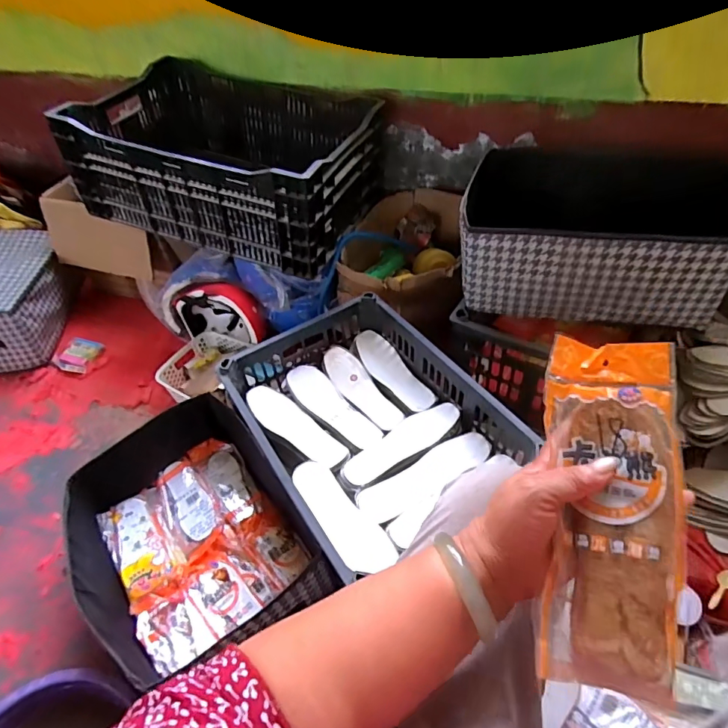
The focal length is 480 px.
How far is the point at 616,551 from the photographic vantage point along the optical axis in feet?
1.01

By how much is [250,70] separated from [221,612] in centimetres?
123.8

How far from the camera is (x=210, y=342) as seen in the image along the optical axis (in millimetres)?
1214

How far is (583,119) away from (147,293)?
41.77 inches

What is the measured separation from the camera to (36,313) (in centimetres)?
127.6

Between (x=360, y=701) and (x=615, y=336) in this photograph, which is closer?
(x=360, y=701)

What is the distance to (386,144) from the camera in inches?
47.03

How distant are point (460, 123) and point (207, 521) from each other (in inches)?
39.97

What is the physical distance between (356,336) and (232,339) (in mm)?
405

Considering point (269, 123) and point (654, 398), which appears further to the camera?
point (269, 123)

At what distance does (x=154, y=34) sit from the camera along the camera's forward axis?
1286mm

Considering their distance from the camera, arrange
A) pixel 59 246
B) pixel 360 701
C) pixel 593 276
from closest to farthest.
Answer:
pixel 360 701, pixel 593 276, pixel 59 246

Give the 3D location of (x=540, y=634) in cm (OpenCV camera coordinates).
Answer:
(11.2, 17.1, 30.5)

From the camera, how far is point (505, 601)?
1.027 ft

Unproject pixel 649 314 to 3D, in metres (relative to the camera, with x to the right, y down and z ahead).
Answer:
(0.490, -0.085, 0.827)

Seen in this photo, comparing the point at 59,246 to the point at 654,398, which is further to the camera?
the point at 59,246

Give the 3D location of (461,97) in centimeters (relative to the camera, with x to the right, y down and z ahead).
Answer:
(21.6, -59.0, 106.8)

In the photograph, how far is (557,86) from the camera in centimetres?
101.6

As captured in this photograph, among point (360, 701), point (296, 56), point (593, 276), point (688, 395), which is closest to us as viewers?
point (360, 701)

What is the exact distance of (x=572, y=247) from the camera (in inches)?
30.26

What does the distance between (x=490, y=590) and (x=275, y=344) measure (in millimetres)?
671

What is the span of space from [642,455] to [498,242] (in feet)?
1.79

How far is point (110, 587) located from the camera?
808mm
